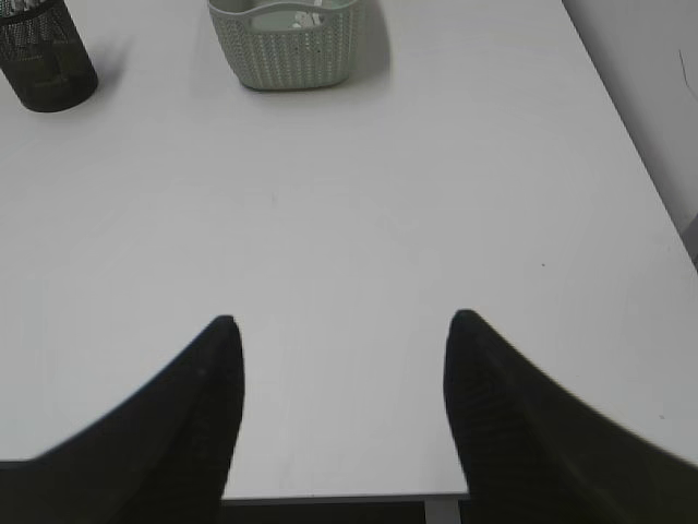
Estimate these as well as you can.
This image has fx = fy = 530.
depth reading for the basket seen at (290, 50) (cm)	49
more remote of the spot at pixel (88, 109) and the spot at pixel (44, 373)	spot at pixel (88, 109)
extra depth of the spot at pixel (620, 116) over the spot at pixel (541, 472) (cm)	48
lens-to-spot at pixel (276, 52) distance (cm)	50
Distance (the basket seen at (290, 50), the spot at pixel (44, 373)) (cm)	33
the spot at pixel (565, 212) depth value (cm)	44
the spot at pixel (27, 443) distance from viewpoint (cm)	33
